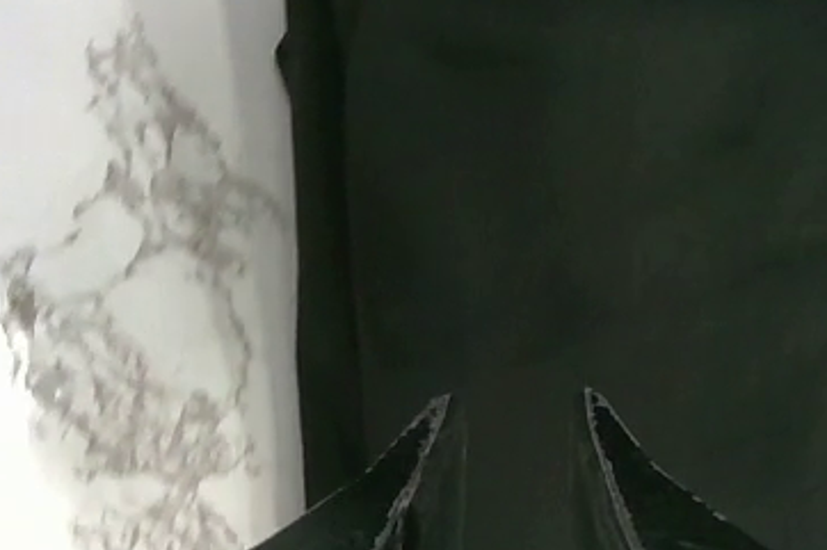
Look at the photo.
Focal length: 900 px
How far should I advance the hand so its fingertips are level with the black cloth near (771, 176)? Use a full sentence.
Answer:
Depth-wise, along the approach, the black cloth near (771, 176) lies in front of the fingers by 3in.
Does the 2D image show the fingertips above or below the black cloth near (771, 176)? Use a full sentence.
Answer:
In the 2D image, the fingertips are below the black cloth near (771, 176).
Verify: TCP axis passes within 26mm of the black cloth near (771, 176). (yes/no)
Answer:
no
